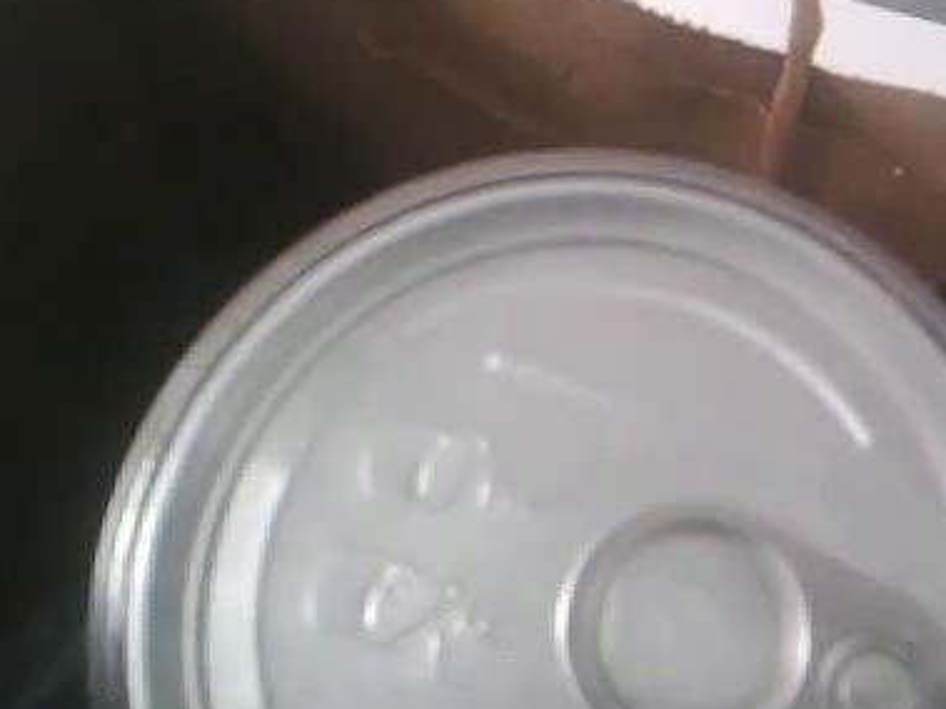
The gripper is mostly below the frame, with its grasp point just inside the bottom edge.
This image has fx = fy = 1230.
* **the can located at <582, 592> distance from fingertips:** 18 millimetres
